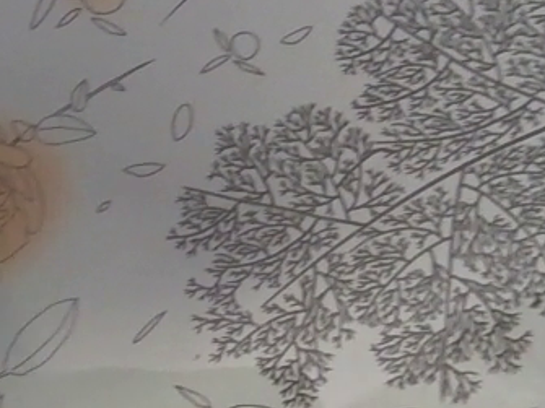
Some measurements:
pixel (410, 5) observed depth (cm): 15.1
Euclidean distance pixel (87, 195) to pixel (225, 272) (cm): 3.2
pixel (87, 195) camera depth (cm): 14.0
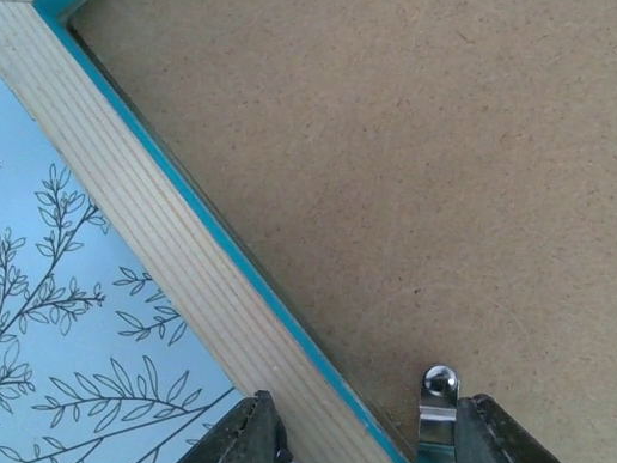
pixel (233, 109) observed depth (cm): 12.2
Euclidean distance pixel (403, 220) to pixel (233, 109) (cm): 4.7
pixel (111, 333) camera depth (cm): 12.5
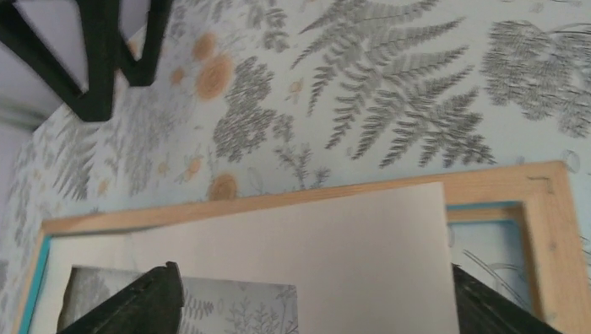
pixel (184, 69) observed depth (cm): 33.5
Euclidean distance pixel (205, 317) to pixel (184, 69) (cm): 21.6
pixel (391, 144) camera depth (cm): 19.8
